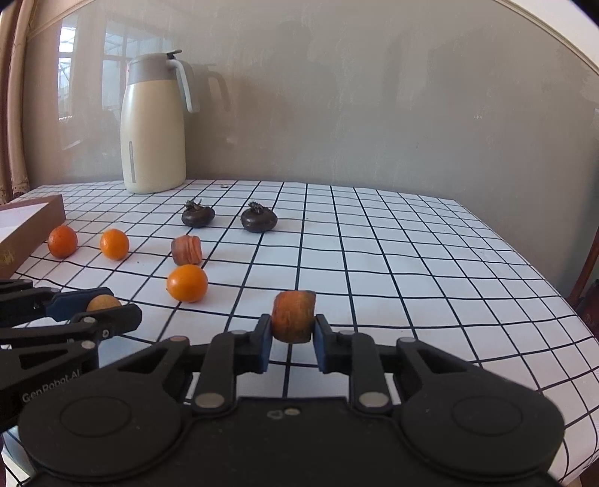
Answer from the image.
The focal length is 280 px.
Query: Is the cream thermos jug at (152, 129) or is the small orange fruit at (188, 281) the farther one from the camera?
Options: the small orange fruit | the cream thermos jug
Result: the cream thermos jug
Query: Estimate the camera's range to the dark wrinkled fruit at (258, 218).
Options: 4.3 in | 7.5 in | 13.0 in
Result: 13.0 in
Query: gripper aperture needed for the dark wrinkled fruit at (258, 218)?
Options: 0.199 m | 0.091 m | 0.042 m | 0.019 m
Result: 0.042 m
